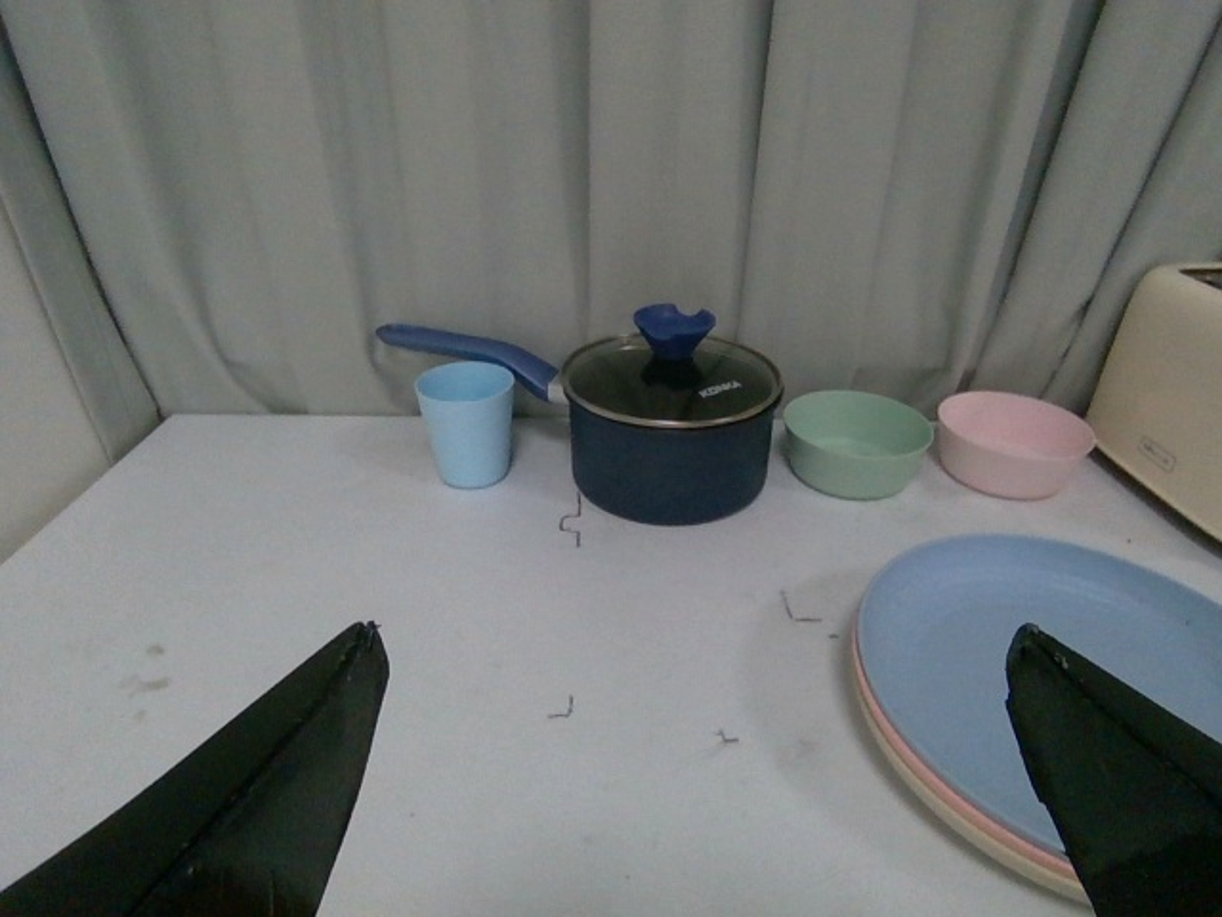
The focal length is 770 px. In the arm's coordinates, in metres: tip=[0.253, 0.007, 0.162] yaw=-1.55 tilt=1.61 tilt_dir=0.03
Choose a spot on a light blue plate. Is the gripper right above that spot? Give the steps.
Light blue plate: at (944, 610)
Going straight down, the gripper lands: below the picture
Error right in the picture ≈ 0.199 m
Error up in the picture ≈ 0.291 m
Picture right, in the arm's axes = (cos(yaw), sin(yaw)) = (cos(-1.55), sin(-1.55)) = (0.021, -1.000)
Picture up, in the arm's axes = (-sin(yaw), cos(yaw)) = (1.000, 0.021)
Move = error right × picture right + error up × picture up = 0.199 × (0.021, -1.000) + 0.291 × (1.000, 0.021) = (0.295, -0.193) m
Target = tip + move = (0.253, 0.007) + (0.295, -0.193) = (0.548, -0.186) m
Distance to move = √(0.295² + (-0.193)²) = 0.353 m
Lined up (within 0.02 m)? 0.353 ≥ 0.02, so no
